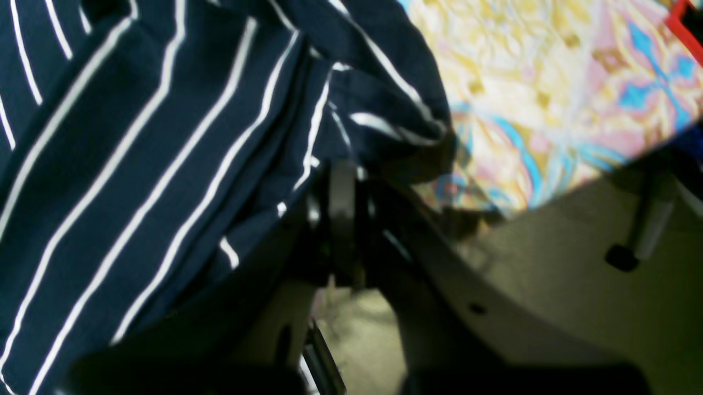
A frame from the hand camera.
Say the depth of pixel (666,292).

651 mm

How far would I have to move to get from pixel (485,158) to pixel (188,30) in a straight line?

148 mm

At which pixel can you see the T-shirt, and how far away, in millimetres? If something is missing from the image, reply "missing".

(137,136), 127 mm

